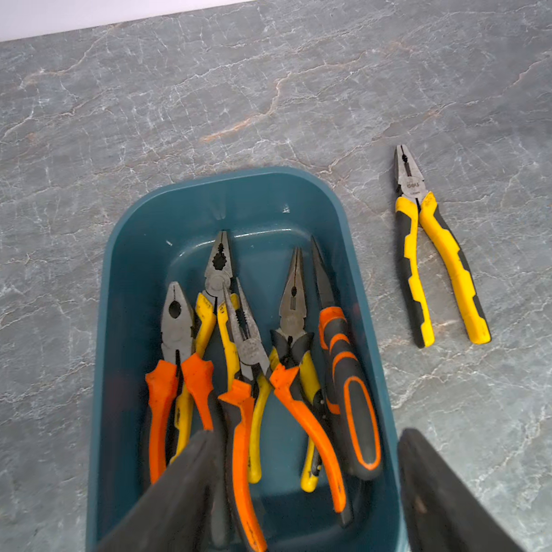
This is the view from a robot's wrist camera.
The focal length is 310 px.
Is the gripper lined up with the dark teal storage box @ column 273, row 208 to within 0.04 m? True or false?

true

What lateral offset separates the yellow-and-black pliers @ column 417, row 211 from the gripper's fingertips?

0.100 m right

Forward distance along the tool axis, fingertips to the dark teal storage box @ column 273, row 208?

0.188 m

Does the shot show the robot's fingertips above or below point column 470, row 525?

above

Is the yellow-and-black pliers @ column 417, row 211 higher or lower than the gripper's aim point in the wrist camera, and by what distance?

0.012 m up

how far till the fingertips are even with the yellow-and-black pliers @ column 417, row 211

0.195 m

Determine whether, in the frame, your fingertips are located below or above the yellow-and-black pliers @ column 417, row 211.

below

